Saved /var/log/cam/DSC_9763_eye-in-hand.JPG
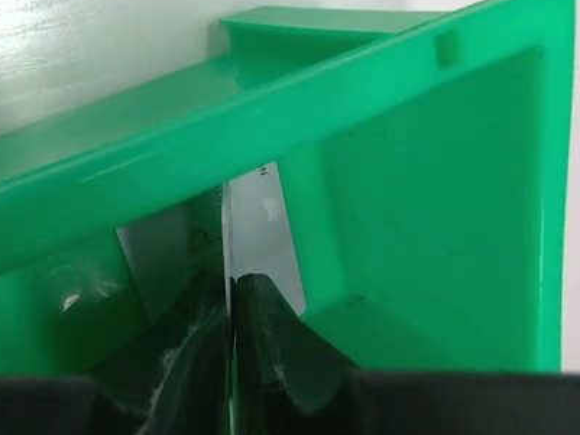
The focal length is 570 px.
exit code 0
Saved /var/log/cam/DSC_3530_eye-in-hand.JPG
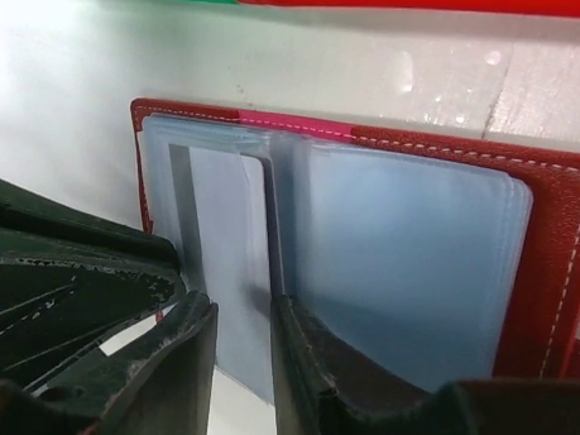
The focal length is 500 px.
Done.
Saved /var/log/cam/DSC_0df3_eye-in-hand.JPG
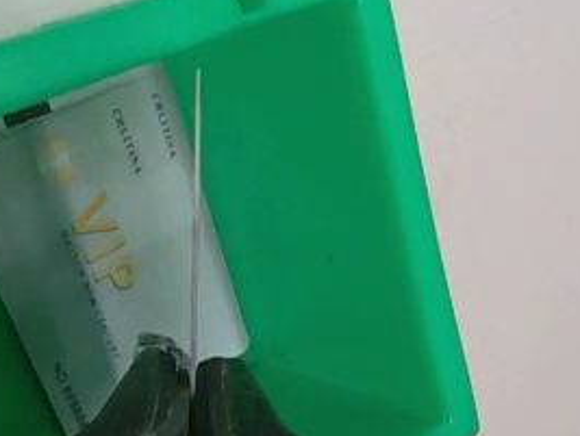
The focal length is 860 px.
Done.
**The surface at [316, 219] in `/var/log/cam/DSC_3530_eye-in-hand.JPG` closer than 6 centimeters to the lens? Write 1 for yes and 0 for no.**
0

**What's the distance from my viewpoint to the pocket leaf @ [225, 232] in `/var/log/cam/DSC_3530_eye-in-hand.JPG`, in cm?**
about 16.7 centimeters

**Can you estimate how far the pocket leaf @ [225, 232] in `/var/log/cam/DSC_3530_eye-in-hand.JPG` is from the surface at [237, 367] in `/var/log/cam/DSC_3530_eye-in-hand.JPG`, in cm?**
about 5.3 centimeters

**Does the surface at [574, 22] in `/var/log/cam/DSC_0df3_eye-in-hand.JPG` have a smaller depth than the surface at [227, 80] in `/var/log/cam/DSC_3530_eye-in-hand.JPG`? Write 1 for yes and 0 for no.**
0

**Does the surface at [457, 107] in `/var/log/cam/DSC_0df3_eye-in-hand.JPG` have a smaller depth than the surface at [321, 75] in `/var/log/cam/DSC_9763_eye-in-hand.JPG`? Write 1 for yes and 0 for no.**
0

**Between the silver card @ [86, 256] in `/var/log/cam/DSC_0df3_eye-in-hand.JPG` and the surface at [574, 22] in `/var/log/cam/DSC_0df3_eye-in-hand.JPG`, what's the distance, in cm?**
about 23.8 centimeters

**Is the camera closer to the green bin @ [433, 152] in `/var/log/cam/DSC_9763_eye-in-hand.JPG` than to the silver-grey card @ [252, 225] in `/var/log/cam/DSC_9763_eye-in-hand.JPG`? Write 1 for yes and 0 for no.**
1

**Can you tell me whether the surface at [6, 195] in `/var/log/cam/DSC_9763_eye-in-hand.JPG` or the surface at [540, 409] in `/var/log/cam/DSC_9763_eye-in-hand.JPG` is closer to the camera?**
the surface at [540, 409] in `/var/log/cam/DSC_9763_eye-in-hand.JPG`

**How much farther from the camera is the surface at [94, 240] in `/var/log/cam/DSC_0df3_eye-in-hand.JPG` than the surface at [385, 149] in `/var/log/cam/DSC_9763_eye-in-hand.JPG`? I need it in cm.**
6.0 centimeters

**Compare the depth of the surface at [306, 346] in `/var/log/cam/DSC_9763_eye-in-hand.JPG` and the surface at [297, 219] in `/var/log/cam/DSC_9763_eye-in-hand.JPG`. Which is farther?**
the surface at [297, 219] in `/var/log/cam/DSC_9763_eye-in-hand.JPG`

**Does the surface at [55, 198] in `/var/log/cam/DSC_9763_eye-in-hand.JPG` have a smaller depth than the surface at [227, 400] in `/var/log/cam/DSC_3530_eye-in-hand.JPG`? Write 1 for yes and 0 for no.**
1

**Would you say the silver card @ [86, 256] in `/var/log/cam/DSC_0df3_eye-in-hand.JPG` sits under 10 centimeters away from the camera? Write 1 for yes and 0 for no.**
0

